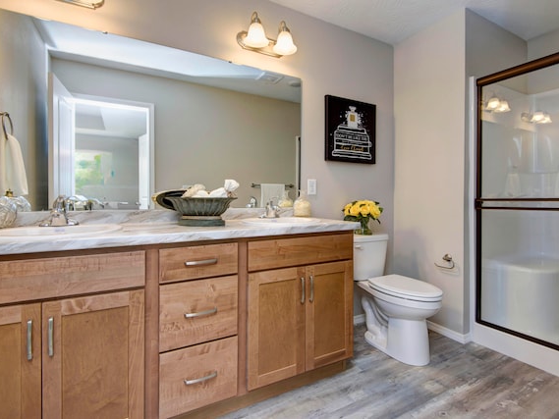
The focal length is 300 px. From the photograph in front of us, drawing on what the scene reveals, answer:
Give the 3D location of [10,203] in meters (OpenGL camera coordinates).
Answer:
(-1.18, 0.03, -1.40)

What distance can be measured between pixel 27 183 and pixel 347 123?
2.00 metres

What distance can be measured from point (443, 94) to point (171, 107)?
1.92m

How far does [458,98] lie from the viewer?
2120 mm

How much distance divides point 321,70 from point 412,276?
1.79 meters

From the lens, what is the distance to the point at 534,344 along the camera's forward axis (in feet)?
5.91

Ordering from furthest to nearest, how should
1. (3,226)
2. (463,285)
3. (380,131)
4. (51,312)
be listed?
(380,131) > (463,285) > (3,226) > (51,312)

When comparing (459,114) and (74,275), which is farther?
(459,114)

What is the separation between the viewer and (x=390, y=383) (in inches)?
65.8

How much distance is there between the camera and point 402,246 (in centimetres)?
257

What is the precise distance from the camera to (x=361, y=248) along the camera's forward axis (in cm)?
212

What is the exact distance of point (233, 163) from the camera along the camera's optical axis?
200cm

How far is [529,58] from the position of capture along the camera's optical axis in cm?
255

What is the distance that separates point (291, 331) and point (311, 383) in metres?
0.39

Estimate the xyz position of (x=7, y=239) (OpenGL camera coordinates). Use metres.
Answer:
(-0.90, -0.10, -1.05)

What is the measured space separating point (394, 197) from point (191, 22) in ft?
6.58

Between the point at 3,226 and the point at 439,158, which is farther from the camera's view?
the point at 439,158

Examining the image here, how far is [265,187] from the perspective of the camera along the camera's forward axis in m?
2.12

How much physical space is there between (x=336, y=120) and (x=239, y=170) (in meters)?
0.86

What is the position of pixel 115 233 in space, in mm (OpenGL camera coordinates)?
(-655, -94, -1253)

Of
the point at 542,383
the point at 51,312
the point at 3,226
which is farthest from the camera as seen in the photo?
the point at 542,383

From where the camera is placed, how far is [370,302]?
7.20 feet

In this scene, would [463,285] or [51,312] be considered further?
[463,285]
